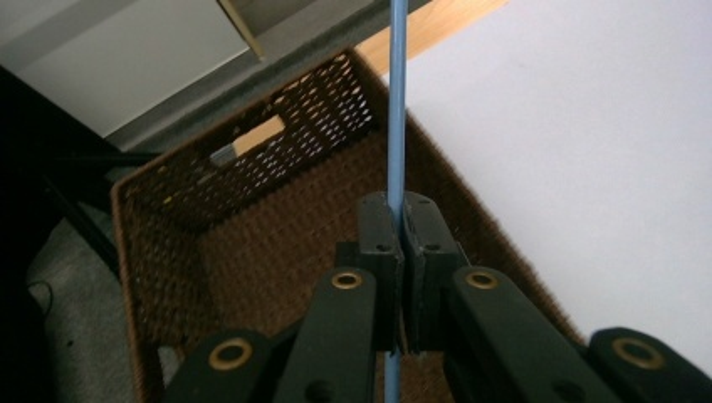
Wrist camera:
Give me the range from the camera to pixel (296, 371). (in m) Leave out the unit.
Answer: 0.051
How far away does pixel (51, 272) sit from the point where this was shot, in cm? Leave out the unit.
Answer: 125.0
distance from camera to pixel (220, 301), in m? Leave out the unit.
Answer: 0.381
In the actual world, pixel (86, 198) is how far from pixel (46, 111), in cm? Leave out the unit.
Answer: 28.7
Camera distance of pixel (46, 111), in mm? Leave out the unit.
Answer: 1004
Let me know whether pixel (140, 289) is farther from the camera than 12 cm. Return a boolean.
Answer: True
